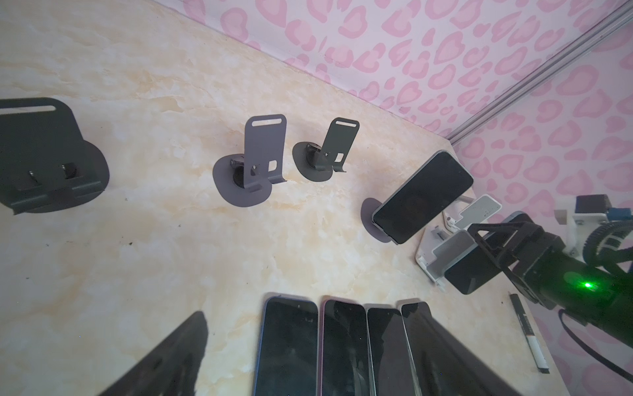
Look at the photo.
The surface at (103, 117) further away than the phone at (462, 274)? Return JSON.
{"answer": false}
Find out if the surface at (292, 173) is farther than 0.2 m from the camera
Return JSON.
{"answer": true}
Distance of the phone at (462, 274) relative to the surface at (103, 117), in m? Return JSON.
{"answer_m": 0.548}
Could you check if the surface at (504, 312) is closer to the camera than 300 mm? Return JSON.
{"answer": false}
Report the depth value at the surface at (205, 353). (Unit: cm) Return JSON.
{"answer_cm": 22.1}
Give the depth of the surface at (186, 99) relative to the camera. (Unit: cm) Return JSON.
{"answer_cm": 34.1}
